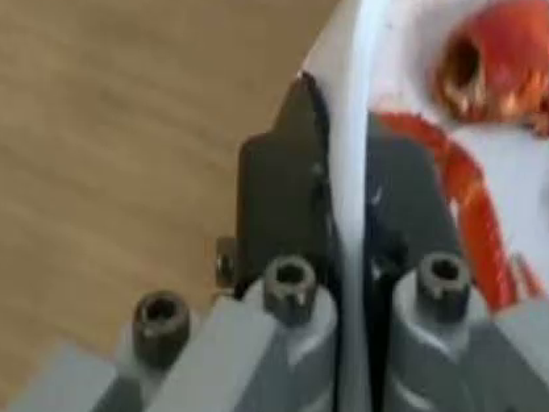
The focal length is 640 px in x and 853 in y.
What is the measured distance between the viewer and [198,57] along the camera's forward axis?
0.208 meters

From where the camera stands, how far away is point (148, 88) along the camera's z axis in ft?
0.659

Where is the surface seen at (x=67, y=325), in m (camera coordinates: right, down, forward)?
(-0.057, 0.025, 0.179)

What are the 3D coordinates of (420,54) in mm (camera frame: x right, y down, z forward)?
(48, -37, 207)

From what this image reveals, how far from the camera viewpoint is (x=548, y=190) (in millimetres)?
221

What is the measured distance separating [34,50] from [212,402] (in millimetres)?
141

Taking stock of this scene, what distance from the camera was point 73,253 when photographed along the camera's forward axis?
18.3 centimetres

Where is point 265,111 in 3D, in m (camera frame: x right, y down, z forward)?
(-0.003, -0.024, 0.213)

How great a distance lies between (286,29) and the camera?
0.221 metres

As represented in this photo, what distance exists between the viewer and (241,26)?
215 mm

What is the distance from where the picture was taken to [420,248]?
0.352 ft

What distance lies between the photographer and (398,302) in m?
0.098

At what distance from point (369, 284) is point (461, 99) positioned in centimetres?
11.2

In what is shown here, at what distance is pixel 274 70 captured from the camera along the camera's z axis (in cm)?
21.7
